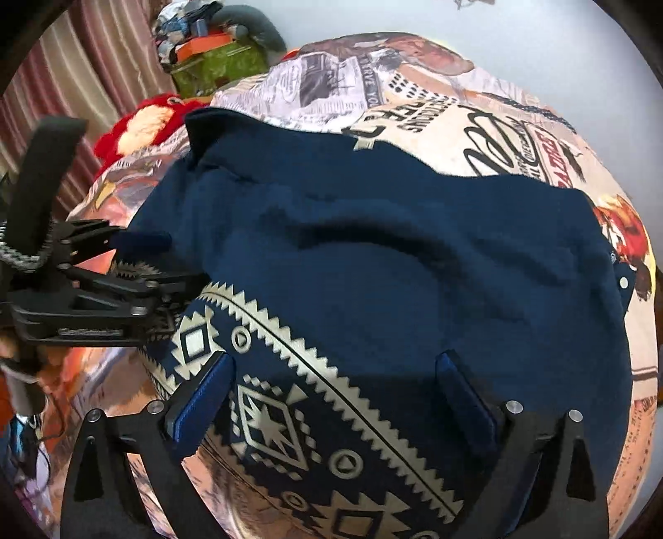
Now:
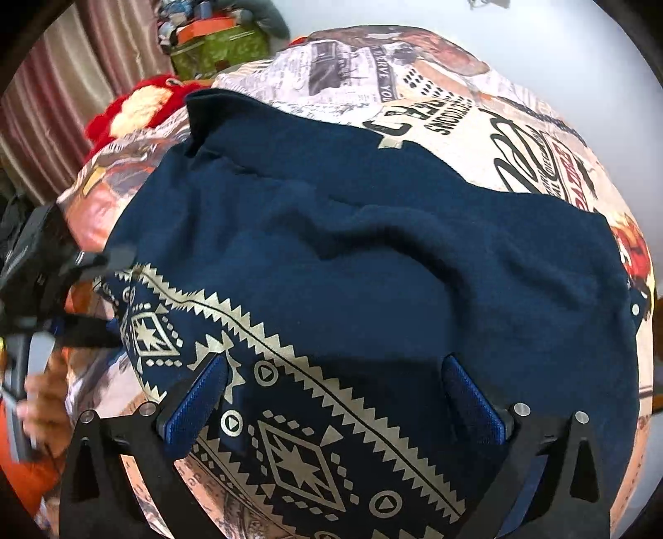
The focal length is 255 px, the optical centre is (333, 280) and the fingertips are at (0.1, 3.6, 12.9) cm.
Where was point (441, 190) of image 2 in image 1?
[411, 181]
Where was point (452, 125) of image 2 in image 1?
[425, 123]
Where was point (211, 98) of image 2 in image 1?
[208, 116]
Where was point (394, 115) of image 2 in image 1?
[372, 120]
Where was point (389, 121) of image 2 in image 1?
[365, 125]
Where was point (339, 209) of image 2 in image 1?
[321, 206]
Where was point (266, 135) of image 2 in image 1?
[257, 146]
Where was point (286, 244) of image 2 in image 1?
[276, 241]
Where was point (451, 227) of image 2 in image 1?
[423, 214]
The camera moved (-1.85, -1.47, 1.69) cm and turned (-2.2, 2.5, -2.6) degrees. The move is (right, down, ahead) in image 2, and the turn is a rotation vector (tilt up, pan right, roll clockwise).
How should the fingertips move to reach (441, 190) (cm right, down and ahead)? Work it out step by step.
Same point in image 1: (411, 181)
Lens distortion: too large to triangulate
Depth by eye ≈ 13.5 cm
Right of the camera ≈ 6.4 cm
Down from the camera ≈ -5.4 cm
Offset = (right, down, depth) − fingertips = (6.4, -5.4, 13.5) − (0.1, 3.6, 12.9) = (6.3, -9.0, 0.6) cm
If I closed now, would that point be between the fingertips? no
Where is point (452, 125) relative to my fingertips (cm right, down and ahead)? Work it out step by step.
Same point in image 1: (425, 123)
Lens distortion: too large to triangulate
Depth by eye ≈ 17.4 cm
Right of the camera ≈ 10.3 cm
Down from the camera ≈ -13.4 cm
Offset = (right, down, depth) − fingertips = (10.3, -13.4, 17.4) − (0.1, 3.6, 12.9) = (10.2, -17.0, 4.5) cm
If I closed now, would that point be between the fingertips? no
